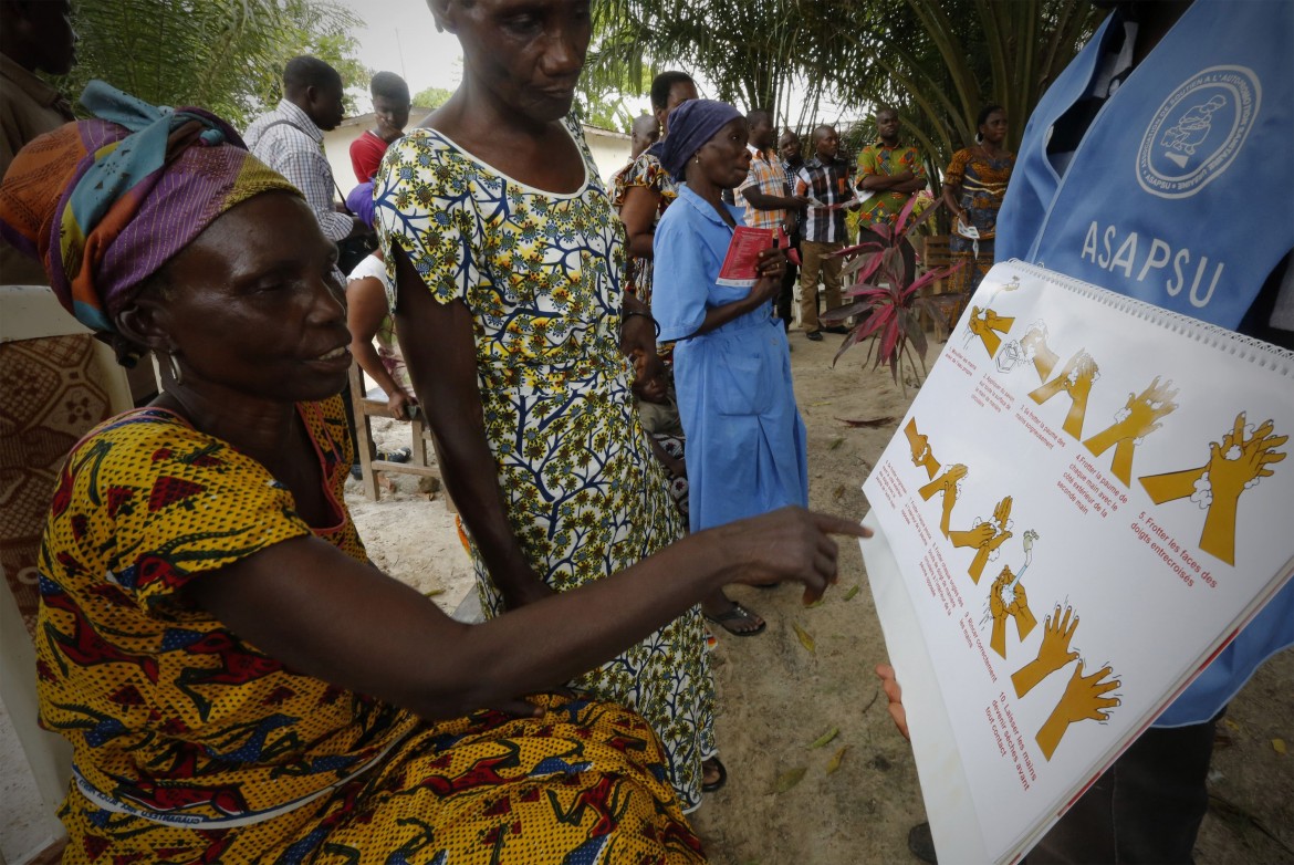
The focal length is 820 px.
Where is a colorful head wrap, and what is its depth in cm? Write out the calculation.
Pixel: (692, 131)
Endpoints: (663, 165), (718, 103)
Apparent size = √((718 - 663)² + (165 - 103)²) = 83 px
True size ≈ 24.5 cm
Depth = focal length · true size / apparent size = 820 · 24.5 / 83 = 242.0 cm
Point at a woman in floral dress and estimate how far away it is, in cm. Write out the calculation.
Pixel: (651, 185)
Endpoints: (633, 294), (671, 71)
Apparent size = √((671 - 633)² + (294 - 71)²) = 226 px
True size ≈ 87.2 cm
Depth = focal length · true size / apparent size = 820 · 87.2 / 226 = 316.4 cm
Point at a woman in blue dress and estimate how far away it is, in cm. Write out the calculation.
Pixel: (722, 333)
Endpoints: (691, 104), (750, 511)
Apparent size = √((750 - 691)² + (511 - 104)²) = 411 px
True size ≈ 123.4 cm
Depth = focal length · true size / apparent size = 820 · 123.4 / 411 = 246.2 cm
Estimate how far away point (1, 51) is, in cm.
207.8
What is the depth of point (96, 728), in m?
1.156
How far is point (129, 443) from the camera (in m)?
1.082
